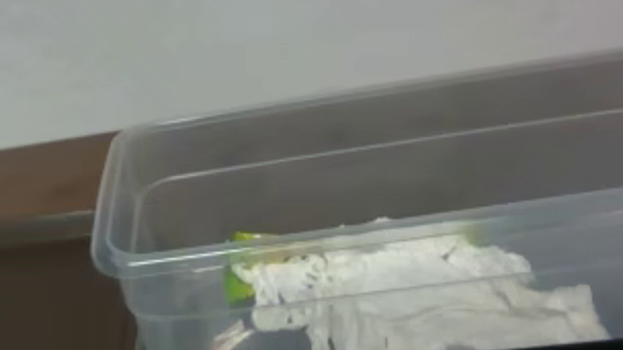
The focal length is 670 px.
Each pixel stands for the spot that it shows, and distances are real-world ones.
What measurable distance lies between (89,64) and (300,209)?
294mm

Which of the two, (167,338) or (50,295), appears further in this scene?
(50,295)

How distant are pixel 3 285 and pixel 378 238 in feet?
0.878

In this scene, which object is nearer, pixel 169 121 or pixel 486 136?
pixel 169 121

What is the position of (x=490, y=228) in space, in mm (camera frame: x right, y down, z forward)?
(65, 20, 267)

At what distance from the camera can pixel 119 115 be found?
0.602 meters

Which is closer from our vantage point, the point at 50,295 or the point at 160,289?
the point at 160,289

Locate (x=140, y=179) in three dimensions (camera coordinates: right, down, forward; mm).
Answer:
(-91, 2, 346)

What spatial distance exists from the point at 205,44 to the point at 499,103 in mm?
290

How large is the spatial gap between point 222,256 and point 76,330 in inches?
6.37

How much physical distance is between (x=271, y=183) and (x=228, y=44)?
0.251m

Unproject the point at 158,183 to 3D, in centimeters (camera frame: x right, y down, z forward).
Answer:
(-8.4, 0.4, 36.0)

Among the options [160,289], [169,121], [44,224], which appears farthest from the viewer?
[44,224]

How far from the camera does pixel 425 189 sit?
0.399m

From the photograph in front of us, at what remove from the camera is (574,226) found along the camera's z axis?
0.893ft

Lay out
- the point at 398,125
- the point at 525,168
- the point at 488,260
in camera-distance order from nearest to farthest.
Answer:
the point at 488,260
the point at 398,125
the point at 525,168

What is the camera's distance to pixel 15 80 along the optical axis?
0.570 metres

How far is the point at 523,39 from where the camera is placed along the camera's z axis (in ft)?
2.079

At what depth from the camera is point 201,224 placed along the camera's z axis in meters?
0.377

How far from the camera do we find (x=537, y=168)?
40.6 cm

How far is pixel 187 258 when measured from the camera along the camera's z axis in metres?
0.243

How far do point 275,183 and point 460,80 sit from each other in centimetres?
11.0

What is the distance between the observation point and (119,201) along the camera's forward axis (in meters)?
0.295
